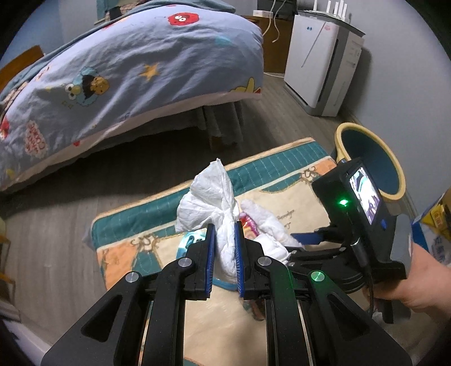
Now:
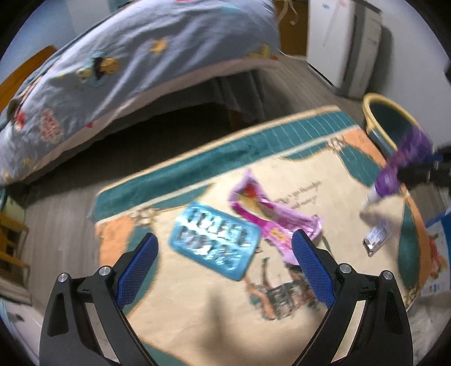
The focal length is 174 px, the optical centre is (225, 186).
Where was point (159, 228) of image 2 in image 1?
[160, 253]
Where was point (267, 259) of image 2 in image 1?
hidden
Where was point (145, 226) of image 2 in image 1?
[147, 252]
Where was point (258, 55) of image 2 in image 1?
[244, 88]
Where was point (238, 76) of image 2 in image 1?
[221, 104]
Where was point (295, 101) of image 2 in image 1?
[271, 122]
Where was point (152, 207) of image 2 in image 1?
[152, 235]
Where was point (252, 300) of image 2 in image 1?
[244, 307]
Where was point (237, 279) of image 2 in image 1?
[234, 289]
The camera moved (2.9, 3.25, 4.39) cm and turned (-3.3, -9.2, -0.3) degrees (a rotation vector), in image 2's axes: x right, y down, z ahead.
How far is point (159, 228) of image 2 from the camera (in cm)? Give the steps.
In image 1: (160, 253)
Lens distortion: too large to triangulate
Estimated depth: about 21.3 cm
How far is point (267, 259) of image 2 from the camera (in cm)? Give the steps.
In image 1: hidden, so can't triangulate
Estimated depth: about 18.1 cm
